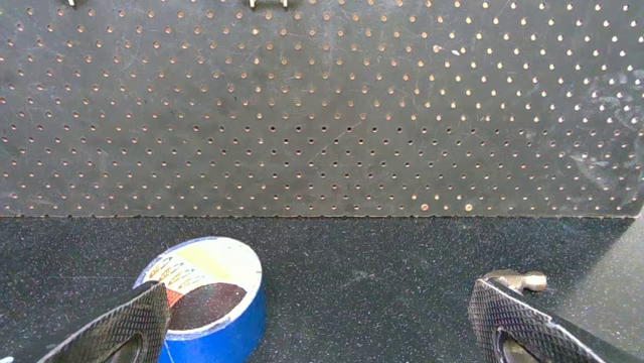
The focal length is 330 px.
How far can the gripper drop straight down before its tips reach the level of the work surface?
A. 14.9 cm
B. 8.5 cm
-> A.
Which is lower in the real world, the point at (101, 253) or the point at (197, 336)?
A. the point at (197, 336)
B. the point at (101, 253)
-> B.
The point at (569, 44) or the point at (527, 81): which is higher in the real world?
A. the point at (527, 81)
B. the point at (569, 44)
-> B.
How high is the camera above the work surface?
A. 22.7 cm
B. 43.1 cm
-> A.
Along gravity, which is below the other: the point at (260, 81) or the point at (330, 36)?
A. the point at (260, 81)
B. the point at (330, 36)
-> A.
